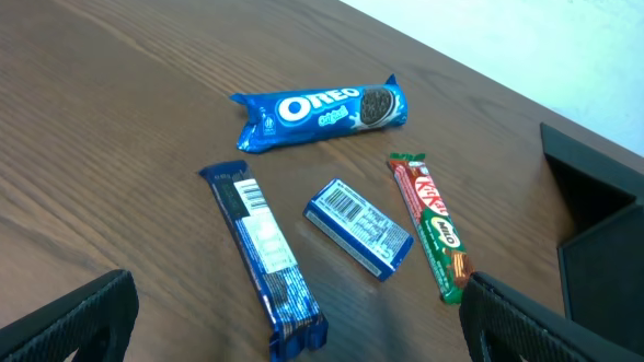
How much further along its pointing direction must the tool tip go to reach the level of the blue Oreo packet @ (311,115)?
About 0.220 meters, forward only.

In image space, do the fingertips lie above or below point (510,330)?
The fingertips appear above point (510,330) in the photo.

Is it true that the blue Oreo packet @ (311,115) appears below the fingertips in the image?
No.

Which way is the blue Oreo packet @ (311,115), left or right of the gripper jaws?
It's right for the blue Oreo packet @ (311,115).

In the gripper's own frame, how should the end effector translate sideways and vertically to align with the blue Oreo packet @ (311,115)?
It's 0.013 meters right and 0.023 meters down in the gripper's frame.

